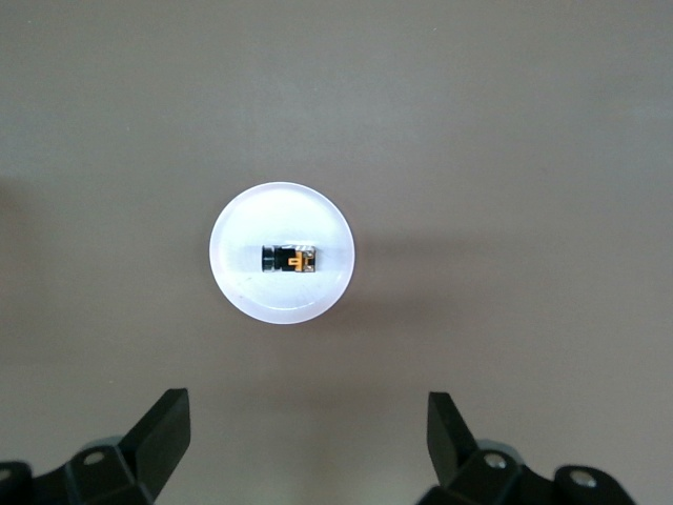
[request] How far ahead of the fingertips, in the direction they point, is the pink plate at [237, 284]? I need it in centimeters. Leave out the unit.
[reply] 37.8
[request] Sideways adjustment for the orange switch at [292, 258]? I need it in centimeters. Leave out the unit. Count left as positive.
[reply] +4.4
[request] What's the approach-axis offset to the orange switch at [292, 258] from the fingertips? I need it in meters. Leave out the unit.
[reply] 0.348
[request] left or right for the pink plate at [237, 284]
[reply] left
